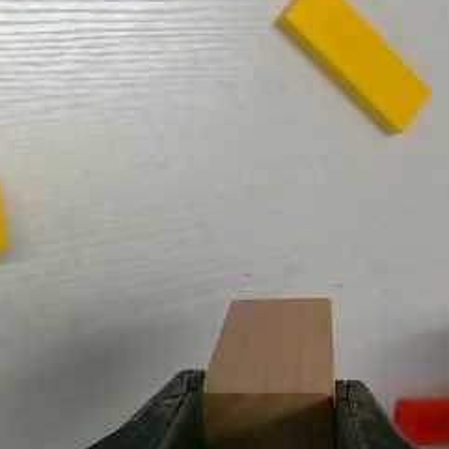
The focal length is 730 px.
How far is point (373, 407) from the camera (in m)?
0.123
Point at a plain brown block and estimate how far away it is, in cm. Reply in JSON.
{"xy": [269, 379], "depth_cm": 13.5}
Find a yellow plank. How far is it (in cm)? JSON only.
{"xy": [319, 19], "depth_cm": 31.5}
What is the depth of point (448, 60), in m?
0.355
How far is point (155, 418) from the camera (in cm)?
11.2
